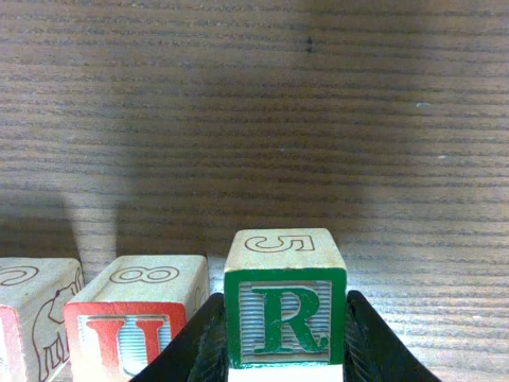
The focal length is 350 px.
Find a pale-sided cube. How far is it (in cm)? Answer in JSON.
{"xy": [286, 268], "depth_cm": 8.2}
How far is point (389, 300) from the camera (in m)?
0.118
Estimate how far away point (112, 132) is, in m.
0.105
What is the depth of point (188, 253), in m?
0.113
